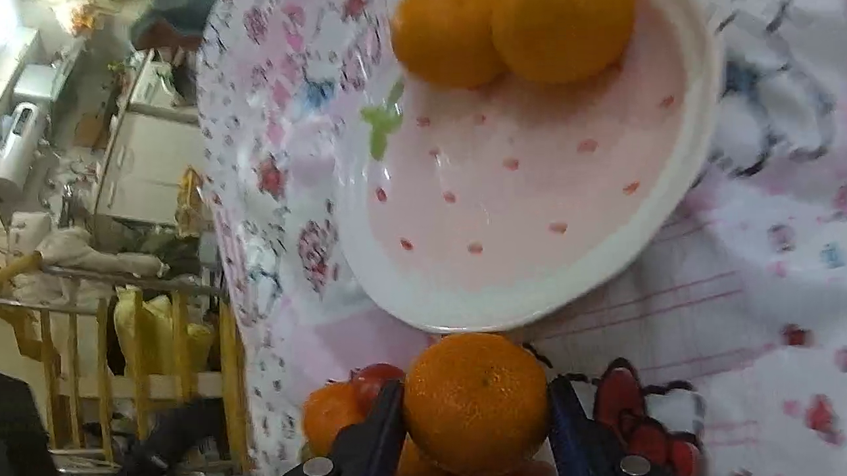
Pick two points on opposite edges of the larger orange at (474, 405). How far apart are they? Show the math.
Actual size: about 3.9 cm
Endpoints: (404, 405), (547, 405)
Apparent size = 547 - 404 = 143 px
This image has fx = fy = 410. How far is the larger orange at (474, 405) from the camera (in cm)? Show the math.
Distance = focal length * actual size / apparent size = 410 * 3.9 / 143 = 11.2 cm
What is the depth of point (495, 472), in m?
0.10
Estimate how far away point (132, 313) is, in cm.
129.6
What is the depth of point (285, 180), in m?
0.28
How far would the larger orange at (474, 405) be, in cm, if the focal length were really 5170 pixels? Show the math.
Distance = focal length * actual size / apparent size = 5170 * 3.9 / 143 = 141.0 cm
